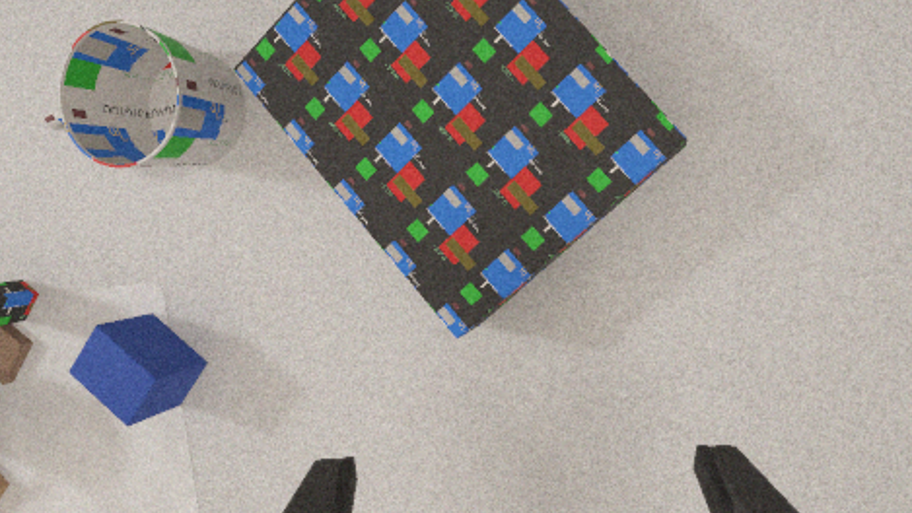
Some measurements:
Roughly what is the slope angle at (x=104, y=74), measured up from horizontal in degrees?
87 degrees.
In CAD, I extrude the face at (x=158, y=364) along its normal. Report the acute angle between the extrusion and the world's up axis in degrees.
89 degrees.
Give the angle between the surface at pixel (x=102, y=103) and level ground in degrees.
87 degrees.
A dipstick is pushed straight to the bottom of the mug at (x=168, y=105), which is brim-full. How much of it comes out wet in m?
0.08 m.
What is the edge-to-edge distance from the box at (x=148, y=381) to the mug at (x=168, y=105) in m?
0.12 m.
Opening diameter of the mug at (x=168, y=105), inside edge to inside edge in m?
0.09 m.
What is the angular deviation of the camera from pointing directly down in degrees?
18 degrees.
